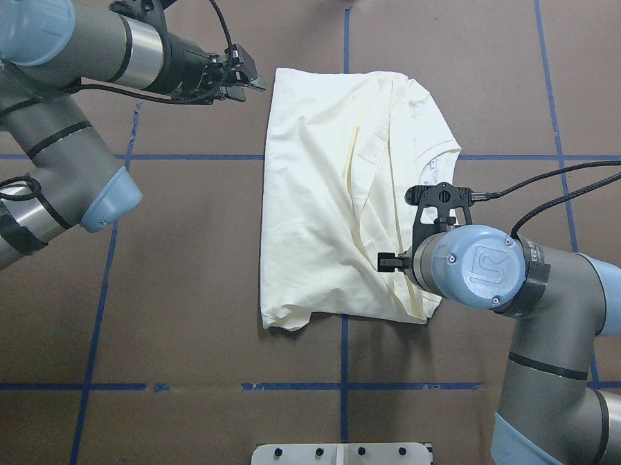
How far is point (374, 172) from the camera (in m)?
0.86
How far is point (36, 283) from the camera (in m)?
0.81
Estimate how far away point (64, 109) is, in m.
0.53
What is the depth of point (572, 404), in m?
0.45
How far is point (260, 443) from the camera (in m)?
0.72
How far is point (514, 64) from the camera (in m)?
0.98
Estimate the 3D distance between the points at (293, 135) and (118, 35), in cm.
41.9
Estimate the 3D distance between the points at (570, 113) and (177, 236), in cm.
76.7
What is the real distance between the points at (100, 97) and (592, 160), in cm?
94.2
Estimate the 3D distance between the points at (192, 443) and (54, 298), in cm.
33.4
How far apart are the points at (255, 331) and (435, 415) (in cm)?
31.2
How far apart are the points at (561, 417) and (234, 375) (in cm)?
49.9
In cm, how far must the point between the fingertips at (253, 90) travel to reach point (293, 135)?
17.9
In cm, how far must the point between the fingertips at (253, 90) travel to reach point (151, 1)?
18.7
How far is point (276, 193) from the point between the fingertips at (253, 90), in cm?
19.7
